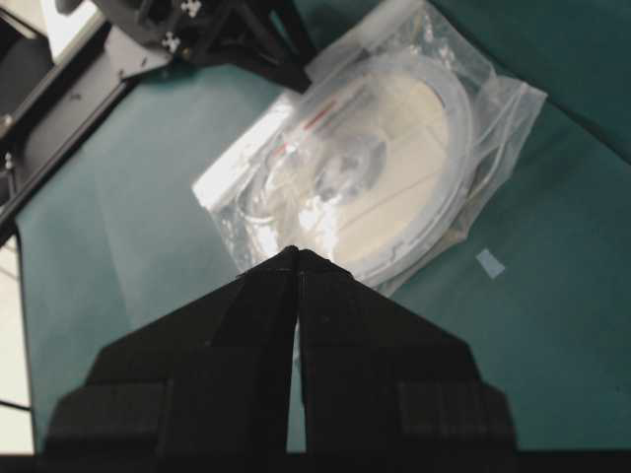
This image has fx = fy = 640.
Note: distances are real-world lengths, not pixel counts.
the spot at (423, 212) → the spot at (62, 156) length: 44.7 centimeters
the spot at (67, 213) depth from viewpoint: 62.5 centimeters
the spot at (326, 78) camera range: 43.9 centimeters
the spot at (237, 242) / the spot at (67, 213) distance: 25.4 centimeters
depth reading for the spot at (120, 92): 64.8 centimeters
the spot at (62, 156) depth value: 66.7 centimeters
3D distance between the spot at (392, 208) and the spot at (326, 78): 11.5 centimeters
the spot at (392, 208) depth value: 38.2 centimeters
